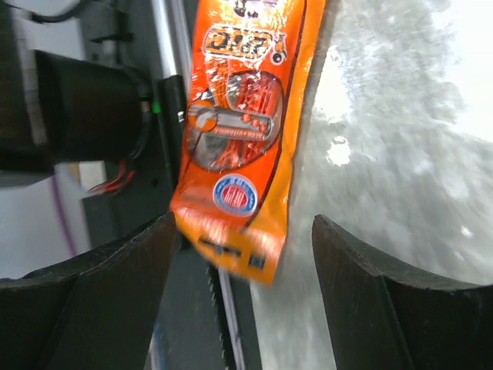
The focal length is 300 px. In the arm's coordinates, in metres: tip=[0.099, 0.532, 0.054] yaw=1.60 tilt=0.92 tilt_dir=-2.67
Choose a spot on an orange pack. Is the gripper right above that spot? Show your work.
Orange pack: pixel (254, 49)
Where the gripper would land: (259, 215)
Error right in the picture ≈ 0.005 m
Error up in the picture ≈ 0.083 m
Picture right, in the arm's axes = (cos(yaw), sin(yaw)) = (cos(1.60), sin(1.60)) = (-0.029, 1.000)
Picture up, in the arm's axes = (-sin(yaw), cos(yaw)) = (-1.000, -0.029)
Move = error right * picture right + error up * picture up = 0.005 * (-0.029, 1.000) + 0.083 * (-1.000, -0.029) = (-0.083, 0.003) m
Goal = tip + move = (0.099, 0.532) + (-0.083, 0.003) = (0.016, 0.535) m
Distance to move = sqrt((-0.083)^2 + 0.003^2) = 0.083 m
Lined up (within 0.02 m)? 0.083 >= 0.02, so no
